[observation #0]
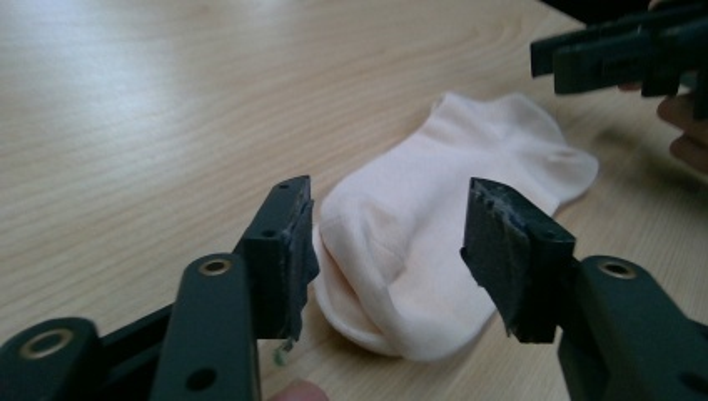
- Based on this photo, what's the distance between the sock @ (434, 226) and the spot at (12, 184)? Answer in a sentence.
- Between the sock @ (434, 226) and the spot at (12, 184), the distance is 16.3 centimeters.
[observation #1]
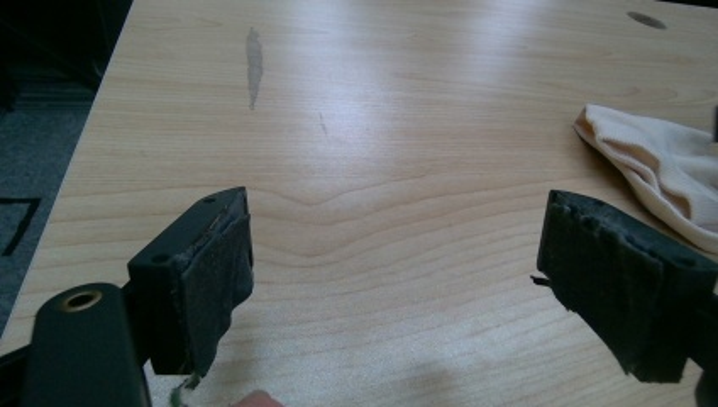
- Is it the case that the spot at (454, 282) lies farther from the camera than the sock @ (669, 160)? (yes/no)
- no
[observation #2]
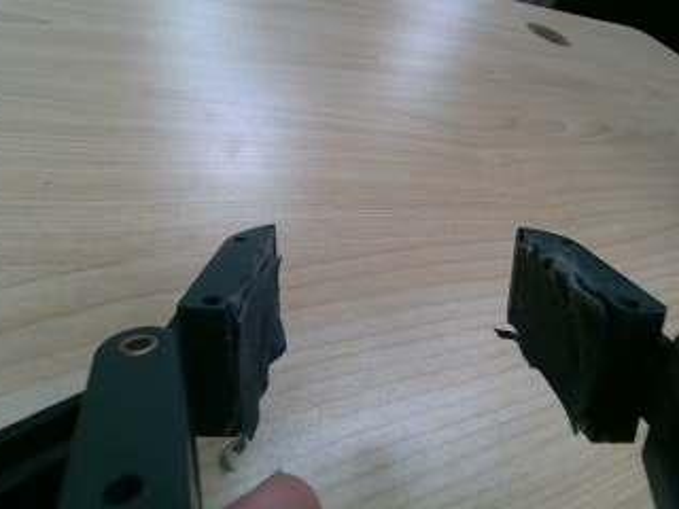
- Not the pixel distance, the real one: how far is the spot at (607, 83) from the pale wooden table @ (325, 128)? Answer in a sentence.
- From the spot at (607, 83) to the pale wooden table @ (325, 128) it is 31.7 centimeters.
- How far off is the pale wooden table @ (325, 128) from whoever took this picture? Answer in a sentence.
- The pale wooden table @ (325, 128) has a depth from the camera of 21.5 centimeters.
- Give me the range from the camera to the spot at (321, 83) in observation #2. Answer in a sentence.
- Looking through the camera, the spot at (321, 83) in observation #2 is about 24.4 centimeters away.
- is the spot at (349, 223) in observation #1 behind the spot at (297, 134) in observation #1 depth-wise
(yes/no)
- no
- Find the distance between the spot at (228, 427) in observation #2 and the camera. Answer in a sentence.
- The distance from the camera to the spot at (228, 427) in observation #2 is 7.5 centimeters.
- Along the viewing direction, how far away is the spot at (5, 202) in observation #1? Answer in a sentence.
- From the lens, the spot at (5, 202) in observation #1 is about 80.2 centimeters away.
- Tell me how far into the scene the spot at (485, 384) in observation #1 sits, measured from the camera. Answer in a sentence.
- The spot at (485, 384) in observation #1 appears at a camera distance of 11.7 centimeters.
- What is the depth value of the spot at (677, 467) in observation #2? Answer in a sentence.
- The estimated depth of the spot at (677, 467) in observation #2 from the camera is 6.1 centimeters.
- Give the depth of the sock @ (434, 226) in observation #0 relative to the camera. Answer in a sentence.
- The sock @ (434, 226) in observation #0 is at a depth of 15.3 centimeters.
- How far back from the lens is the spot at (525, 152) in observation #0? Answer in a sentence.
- The estimated depth of the spot at (525, 152) in observation #0 from the camera is 20.7 centimeters.
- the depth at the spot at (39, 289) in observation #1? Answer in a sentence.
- The distance between the camera and the spot at (39, 289) in observation #1 comes out to 11.0 centimeters.
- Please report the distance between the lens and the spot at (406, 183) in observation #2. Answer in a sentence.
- The z-distance from the camera to the spot at (406, 183) in observation #2 is 20.4 centimeters.
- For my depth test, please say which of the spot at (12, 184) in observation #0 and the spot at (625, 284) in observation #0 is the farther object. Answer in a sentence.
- Of the spot at (12, 184) in observation #0 and the spot at (625, 284) in observation #0, the one farther from the camera is the spot at (12, 184) in observation #0.
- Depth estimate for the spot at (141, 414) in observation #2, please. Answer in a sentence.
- Seen from the camera, the spot at (141, 414) in observation #2 lies at a depth of 5.4 centimeters.
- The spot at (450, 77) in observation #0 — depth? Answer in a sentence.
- Seen from the camera, the spot at (450, 77) in observation #0 lies at a depth of 27.2 centimeters.
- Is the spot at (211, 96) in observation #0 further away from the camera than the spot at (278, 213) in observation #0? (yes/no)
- yes
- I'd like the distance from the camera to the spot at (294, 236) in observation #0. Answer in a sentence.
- The spot at (294, 236) in observation #0 appears at a camera distance of 8.0 centimeters.
